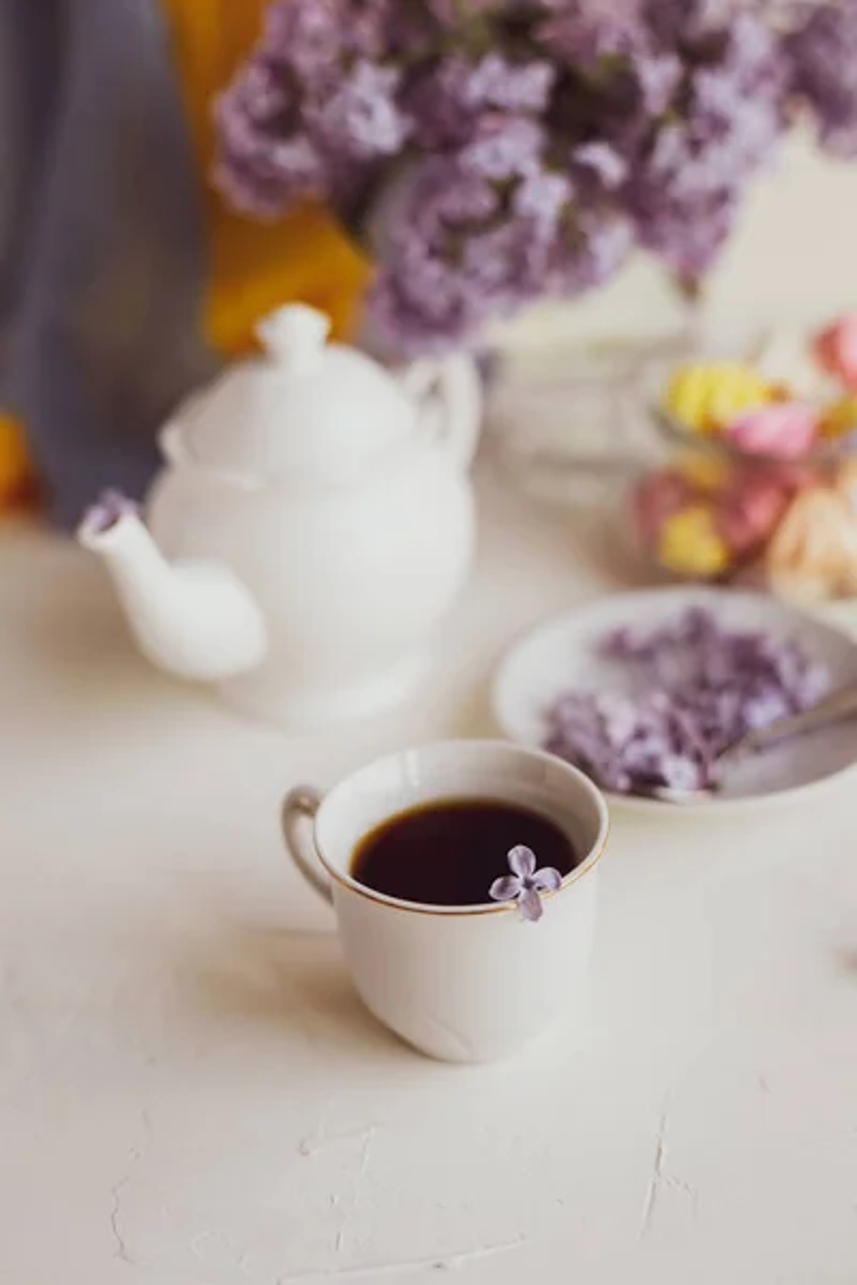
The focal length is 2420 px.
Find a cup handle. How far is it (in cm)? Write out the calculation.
Pixel: (303, 836)
Edge pixels: (296, 789), (326, 900)
Apparent size = sqrt((326 - 296)**2 + (900 - 789)**2) = 115 px
True size ~ 4.3 cm
Depth = focal length * true size / apparent size = 2420 * 4.3 / 115 = 90.5 cm
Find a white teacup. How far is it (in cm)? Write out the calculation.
Pixel: (455, 947)
Edge pixels: (391, 754), (519, 1046)
Apparent size = sqrt((519 - 391)**2 + (1046 - 754)**2) = 319 px
True size ~ 11.2 cm
Depth = focal length * true size / apparent size = 2420 * 11.2 / 319 = 85.0 cm
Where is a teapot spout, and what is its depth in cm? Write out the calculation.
Pixel: (176, 600)
Edge pixels: (86, 515), (249, 669)
Apparent size = sqrt((249 - 86)**2 + (669 - 515)**2) = 224 px
True size ~ 9.2 cm
Depth = focal length * true size / apparent size = 2420 * 9.2 / 224 = 99.4 cm
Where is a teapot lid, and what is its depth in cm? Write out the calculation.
Pixel: (296, 407)
Edge pixels: (178, 422), (403, 392)
Apparent size = sqrt((403 - 178)**2 + (422 - 392)**2) = 227 px
True size ~ 9.4 cm
Depth = focal length * true size / apparent size = 2420 * 9.4 / 227 = 100.2 cm
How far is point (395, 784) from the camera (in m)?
0.89
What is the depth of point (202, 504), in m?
1.02
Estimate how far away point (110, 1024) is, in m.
0.90
